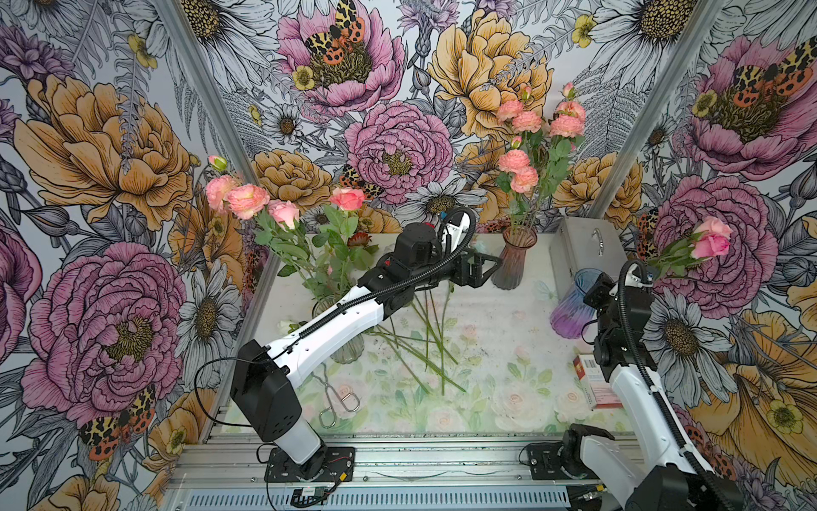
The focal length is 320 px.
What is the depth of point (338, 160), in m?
1.033
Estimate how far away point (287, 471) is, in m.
0.739
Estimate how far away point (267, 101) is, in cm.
89.0
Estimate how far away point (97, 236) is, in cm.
56.8
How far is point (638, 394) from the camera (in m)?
0.509
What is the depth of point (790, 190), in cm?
58.4
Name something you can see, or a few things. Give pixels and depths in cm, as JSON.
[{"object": "pink rose stem bunch", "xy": [275, 221], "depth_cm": 66.7}, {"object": "metal scissors", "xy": [327, 419], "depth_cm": 82.5}, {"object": "clear glass vase", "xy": [351, 353], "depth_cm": 90.2}, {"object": "dark pink glass vase", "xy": [516, 238], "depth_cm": 98.2}, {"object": "grey metal box", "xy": [573, 246], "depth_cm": 99.5}]
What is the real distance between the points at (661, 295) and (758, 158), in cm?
38.7
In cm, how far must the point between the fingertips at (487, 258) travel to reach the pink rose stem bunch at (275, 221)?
45.1
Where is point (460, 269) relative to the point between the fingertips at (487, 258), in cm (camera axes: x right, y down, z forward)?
-6.8, 2.4, -8.2
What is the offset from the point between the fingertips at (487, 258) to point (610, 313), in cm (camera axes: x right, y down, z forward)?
22.2, 10.8, -7.9
